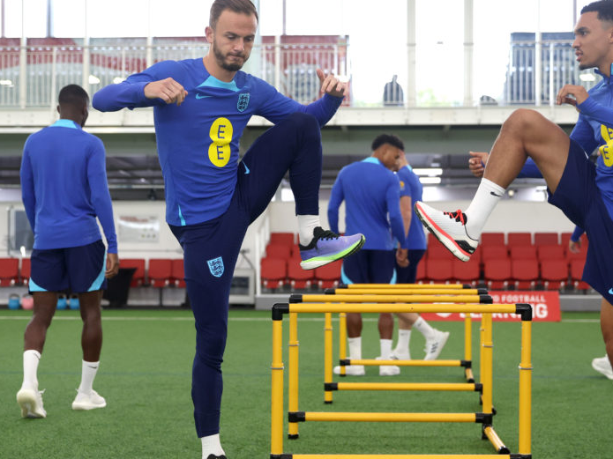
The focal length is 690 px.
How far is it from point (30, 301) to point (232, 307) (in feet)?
12.6

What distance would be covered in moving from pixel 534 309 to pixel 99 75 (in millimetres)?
9423

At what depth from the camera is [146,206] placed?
14.7 metres

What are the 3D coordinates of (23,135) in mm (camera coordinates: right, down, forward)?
(-5682, -1896, 14415)

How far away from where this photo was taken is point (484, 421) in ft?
10.1

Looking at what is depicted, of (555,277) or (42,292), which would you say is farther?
(555,277)

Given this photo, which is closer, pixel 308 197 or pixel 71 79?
pixel 308 197

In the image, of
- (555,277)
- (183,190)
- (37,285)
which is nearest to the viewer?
(183,190)

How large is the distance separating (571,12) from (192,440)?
13.7 meters

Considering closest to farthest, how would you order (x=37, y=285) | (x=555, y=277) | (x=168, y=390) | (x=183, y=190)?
(x=183, y=190), (x=37, y=285), (x=168, y=390), (x=555, y=277)

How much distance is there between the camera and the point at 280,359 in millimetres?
2522

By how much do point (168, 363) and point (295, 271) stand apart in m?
6.75

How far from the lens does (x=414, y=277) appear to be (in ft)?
20.0

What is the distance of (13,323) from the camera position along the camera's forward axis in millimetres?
10068

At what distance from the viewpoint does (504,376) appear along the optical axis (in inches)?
204

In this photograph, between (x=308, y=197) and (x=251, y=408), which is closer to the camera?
(x=308, y=197)

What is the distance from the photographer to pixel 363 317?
10.5m

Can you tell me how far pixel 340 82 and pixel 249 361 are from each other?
390 centimetres

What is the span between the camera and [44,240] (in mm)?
3908

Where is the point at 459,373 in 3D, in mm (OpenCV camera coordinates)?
(1245, 1167, 5460)

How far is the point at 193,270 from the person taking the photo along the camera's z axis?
2531 millimetres

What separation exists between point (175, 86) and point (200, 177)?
37cm

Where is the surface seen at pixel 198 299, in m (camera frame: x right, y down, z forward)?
(-0.39, 0.26, 2.54)
